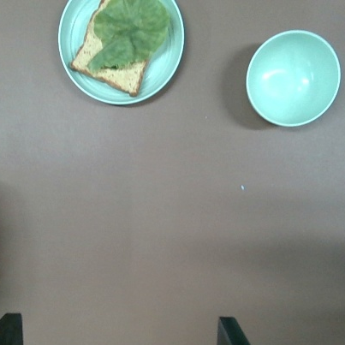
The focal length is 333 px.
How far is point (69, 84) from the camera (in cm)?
55.4
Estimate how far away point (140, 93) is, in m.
0.539
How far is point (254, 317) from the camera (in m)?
0.596
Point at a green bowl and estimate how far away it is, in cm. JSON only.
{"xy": [292, 77], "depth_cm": 51.9}
